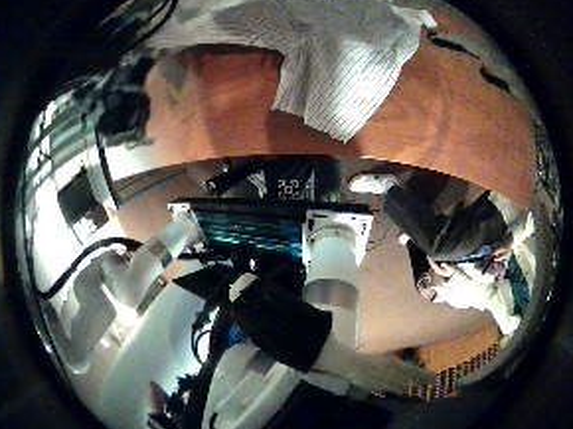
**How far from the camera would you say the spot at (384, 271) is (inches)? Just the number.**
46.9

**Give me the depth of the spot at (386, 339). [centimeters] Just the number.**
192.5

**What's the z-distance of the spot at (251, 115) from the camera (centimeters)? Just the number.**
18.5

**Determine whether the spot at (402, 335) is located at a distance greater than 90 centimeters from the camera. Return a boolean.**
True

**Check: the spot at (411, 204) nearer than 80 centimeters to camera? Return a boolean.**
True

